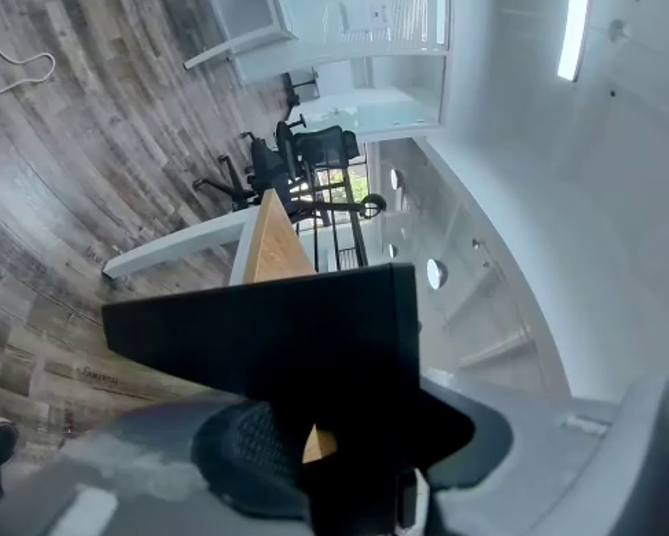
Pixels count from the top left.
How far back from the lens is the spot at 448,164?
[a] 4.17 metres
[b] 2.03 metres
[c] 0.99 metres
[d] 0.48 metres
[b]
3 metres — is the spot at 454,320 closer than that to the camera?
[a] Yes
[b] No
[b]
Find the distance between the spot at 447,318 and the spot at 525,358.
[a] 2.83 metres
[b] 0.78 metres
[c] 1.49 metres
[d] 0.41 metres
[a]
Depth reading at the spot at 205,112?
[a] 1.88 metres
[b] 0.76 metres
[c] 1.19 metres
[c]
